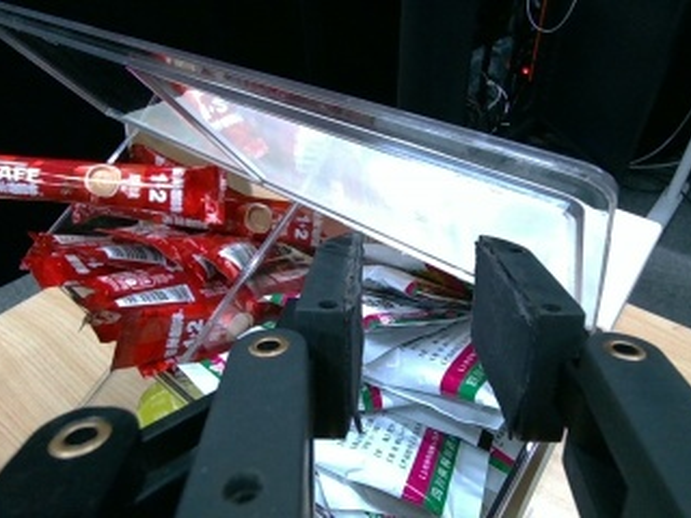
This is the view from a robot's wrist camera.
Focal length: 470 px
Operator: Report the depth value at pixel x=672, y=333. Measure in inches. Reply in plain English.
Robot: 16.7 in from the camera.
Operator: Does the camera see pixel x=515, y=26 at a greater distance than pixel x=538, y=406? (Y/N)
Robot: Y
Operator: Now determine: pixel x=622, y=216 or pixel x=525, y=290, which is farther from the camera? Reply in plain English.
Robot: It would be pixel x=622, y=216.
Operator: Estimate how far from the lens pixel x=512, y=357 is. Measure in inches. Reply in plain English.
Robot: I'd estimate 3.2 in.
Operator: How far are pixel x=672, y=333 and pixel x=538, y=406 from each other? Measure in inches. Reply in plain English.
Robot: My estimate is 17.6 in.
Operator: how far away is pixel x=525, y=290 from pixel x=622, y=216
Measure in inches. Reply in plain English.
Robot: ~4.6 in
